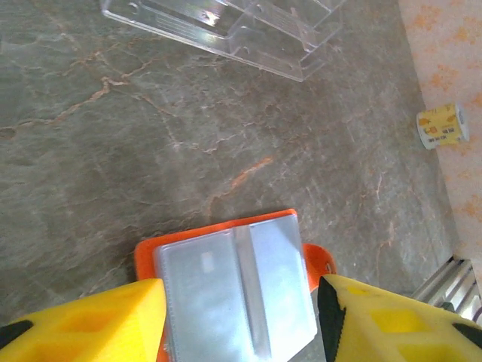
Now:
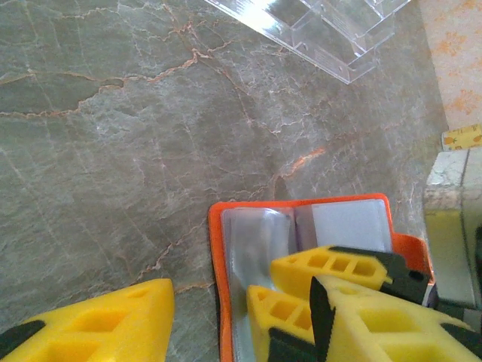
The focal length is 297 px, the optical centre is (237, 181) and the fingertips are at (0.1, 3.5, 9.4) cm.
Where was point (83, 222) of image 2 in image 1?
out of view
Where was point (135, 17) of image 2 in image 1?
[25, 55]
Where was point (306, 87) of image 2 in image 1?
[248, 94]
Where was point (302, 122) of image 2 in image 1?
[243, 134]
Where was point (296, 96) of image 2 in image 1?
[235, 106]
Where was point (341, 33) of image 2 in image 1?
[284, 32]
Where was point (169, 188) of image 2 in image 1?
[78, 234]
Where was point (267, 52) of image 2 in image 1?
[199, 64]
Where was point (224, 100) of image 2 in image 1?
[144, 128]
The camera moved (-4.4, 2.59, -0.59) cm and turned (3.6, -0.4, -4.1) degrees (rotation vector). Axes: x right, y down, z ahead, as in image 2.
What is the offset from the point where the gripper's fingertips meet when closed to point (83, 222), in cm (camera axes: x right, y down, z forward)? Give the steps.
In image 1: out of view, so can't triangulate
Depth by eye ≈ 11.8 cm
Right of the camera = (x − centre x) × depth / focal length = (83 − 237) × 11.8 / 297 = -6.1 cm
Down from the camera = (y − centre y) × depth / focal length = (222 − 181) × 11.8 / 297 = 1.6 cm
Offset = (right, down, depth) − fingertips = (-6.1, 1.6, 11.8) − (0.1, 3.5, 9.4) = (-6.2, -1.9, 2.4) cm
Between the fingers? no
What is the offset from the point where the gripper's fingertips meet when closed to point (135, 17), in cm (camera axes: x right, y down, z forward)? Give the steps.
In image 1: (25, 55)
Lens distortion: small
Without the rotation = (25, 55) rotated by (-3.6, 0.4, 4.1) degrees = (42, 63)
Disparity in x = 42 − 135 = -93 px
Pixels from centre = 42 − 237 = -195 px
Depth = (focal length × move right − pixels from centre × move ahead) / disparity = (297 × (-4.4) − (-195) × (-0.59)) / (-93) = (-1306.8 − 115.05) / (-93) = -1421.85 / (-93) = 15.3 cm
Right of the camera = (x − centre x) × depth / focal length = (135 − 237) × 15.3 / 297 = -5.3 cm
Down from the camera = (y − centre y) × depth / focal length = (17 − 181) × 15.3 / 297 = -8.4 cm
Offset = (right, down, depth) − fingertips = (-5.3, -8.4, 15.3) − (0.1, 3.5, 9.4) = (-5.4, -11.9, 5.9) cm
Between the fingers? no
